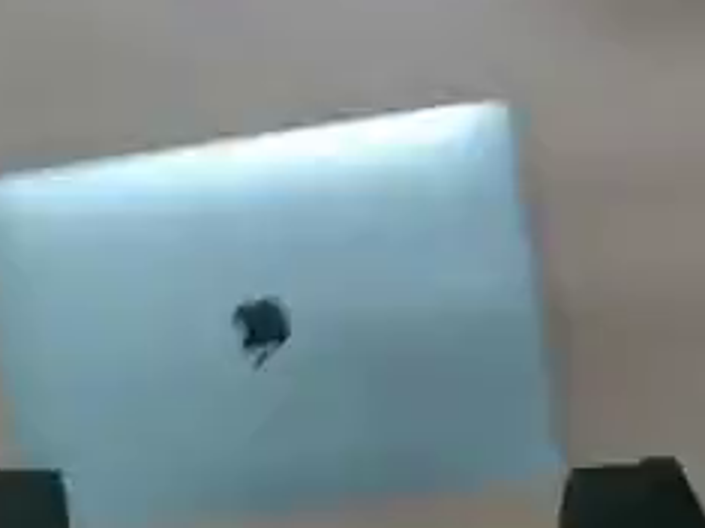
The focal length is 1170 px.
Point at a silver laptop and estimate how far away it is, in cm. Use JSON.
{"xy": [277, 319], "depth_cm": 63.8}
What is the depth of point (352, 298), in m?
0.635
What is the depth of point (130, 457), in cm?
65.3
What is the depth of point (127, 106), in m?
0.638
